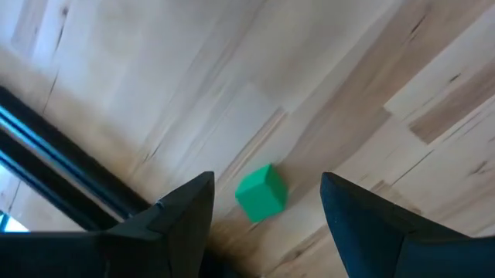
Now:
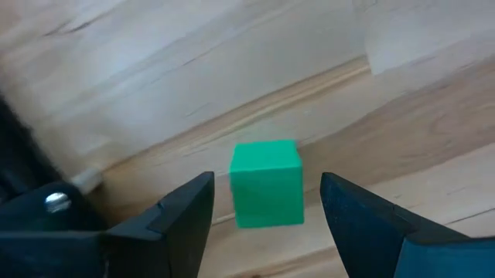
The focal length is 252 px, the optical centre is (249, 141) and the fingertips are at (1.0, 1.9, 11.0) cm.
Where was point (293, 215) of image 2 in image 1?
[270, 208]
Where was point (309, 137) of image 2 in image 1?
[277, 160]
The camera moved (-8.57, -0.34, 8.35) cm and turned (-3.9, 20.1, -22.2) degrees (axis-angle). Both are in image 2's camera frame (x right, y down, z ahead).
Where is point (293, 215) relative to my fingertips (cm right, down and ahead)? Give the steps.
In image 1: (270, 208)
Lens distortion: small
Corrected for the turn = (270, 208) rotated by (3.9, -20.1, 22.2) degrees = (157, 179)
Disparity in x = 157 - 293 = -136 px
Pixels from centre = 157 - 249 = -92 px
Depth = (focal length * move right - pixels from centre * move ahead) / disparity = (252 * (-8.57) - (-92) * 8.35) / (-136) = (-2159.64 - (-768.2)) / (-136) = -1391.44 / (-136) = 10.2 cm
Right of the camera = (x - centre x) * depth / focal length = (293 - 249) * 10.2 / 252 = 1.8 cm
Down from the camera = (y - centre y) * depth / focal length = (215 - 141) * 10.2 / 252 = 3.0 cm
From the fingertips = (right, down, depth) - fingertips = (1.8, 3.0, 10.2) - (1.0, 1.9, 11.0) = (0.8, 1.1, -0.8) cm
Between the fingers? yes
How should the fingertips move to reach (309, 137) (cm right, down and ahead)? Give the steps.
In image 1: (277, 160)
Lens distortion: small
Corrected for the turn = (277, 160) rotated by (3.9, -20.1, 22.2) degrees = (183, 135)
Disparity in x = 183 - 309 = -126 px
Pixels from centre = 183 - 249 = -66 px
Depth = (focal length * move right - pixels from centre * move ahead) / disparity = (252 * (-8.57) - (-66) * 8.35) / (-126) = (-2159.64 - (-551.1)) / (-126) = -1608.54 / (-126) = 12.8 cm
Right of the camera = (x - centre x) * depth / focal length = (309 - 249) * 12.8 / 252 = 3.0 cm
Down from the camera = (y - centre y) * depth / focal length = (137 - 141) * 12.8 / 252 = -0.2 cm
From the fingertips = (right, down, depth) - fingertips = (3.0, -0.2, 12.8) - (1.0, 1.9, 11.0) = (2.0, -2.1, 1.8) cm
Between the fingers? no
